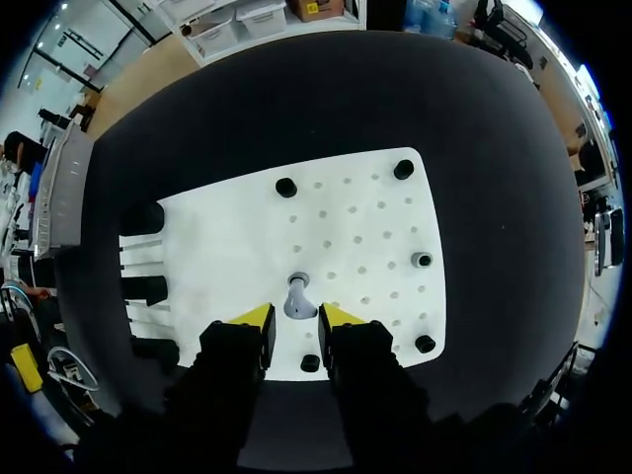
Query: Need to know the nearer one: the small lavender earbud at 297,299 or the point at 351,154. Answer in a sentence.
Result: Comparing how far the small lavender earbud at 297,299 and the point at 351,154 are from the camera, the nearer is the small lavender earbud at 297,299.
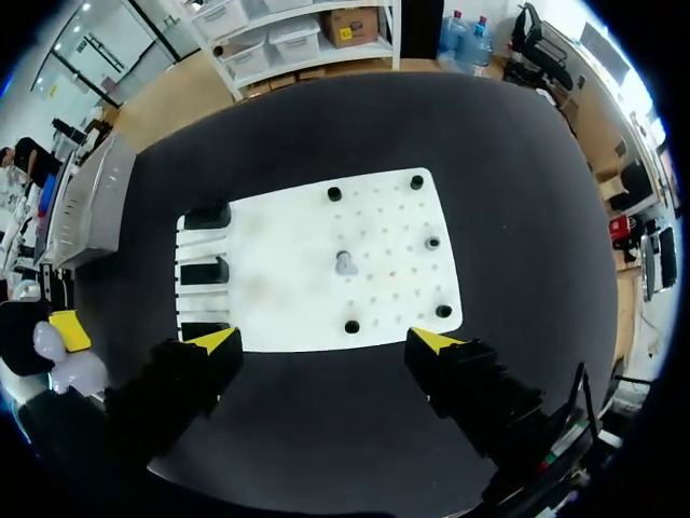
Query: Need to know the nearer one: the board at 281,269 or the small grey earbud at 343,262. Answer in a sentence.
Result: Comparing how far the board at 281,269 and the small grey earbud at 343,262 are from the camera, the nearer is the small grey earbud.
